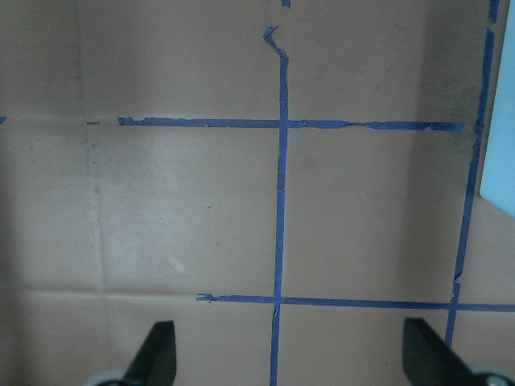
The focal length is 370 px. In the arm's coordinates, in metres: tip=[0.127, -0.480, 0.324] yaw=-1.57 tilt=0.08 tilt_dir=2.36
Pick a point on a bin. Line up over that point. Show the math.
Bin: at (499, 161)
Going straight down, the gripper lands at: (283, 199)
Gap right in the picture ≈ 0.248 m
Gap up in the picture ≈ 0.049 m
Picture right, in the arm's axes = (cos(yaw), sin(yaw)) = (cos(-1.57), sin(-1.57)) = (0.001, -1.000)
Picture up, in the arm's axes = (-sin(yaw), cos(yaw)) = (1.000, 0.001)
Move = gap right × picture right + gap up × picture up = 0.248 × (0.001, -1.000) + 0.049 × (1.000, 0.001) = (0.049, -0.248) m
Target = tip + move = (0.127, -0.480) + (0.049, -0.248) = (0.176, -0.728) m
Distance to move = √(0.049² + (-0.248)²) = 0.253 m
Lined up already (within 0.02 m)? 0.253 ≥ 0.02, so no
